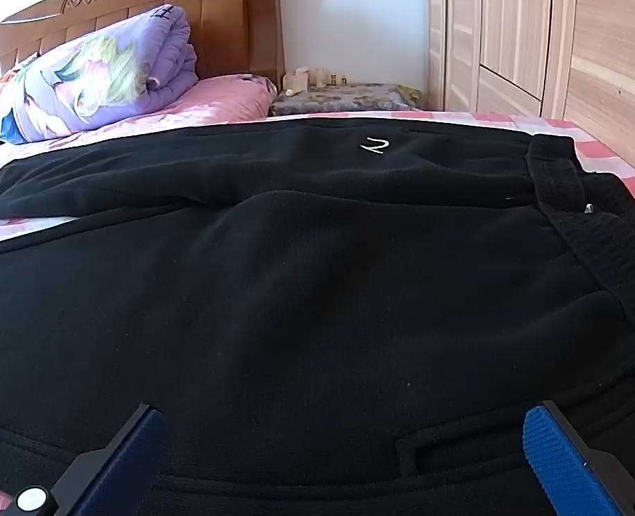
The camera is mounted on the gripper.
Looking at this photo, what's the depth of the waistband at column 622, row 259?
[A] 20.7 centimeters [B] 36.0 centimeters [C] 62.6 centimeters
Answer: A
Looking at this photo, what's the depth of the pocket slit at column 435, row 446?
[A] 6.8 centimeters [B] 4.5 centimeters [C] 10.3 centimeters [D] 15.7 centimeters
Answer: D
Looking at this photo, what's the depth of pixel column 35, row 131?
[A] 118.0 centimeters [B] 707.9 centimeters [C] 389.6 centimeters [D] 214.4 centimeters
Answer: A
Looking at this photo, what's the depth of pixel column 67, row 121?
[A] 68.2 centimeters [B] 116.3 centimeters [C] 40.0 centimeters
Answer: B
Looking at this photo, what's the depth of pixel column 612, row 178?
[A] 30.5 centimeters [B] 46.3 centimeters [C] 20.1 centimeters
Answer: A
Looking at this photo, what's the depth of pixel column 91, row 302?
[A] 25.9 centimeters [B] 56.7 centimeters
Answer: A
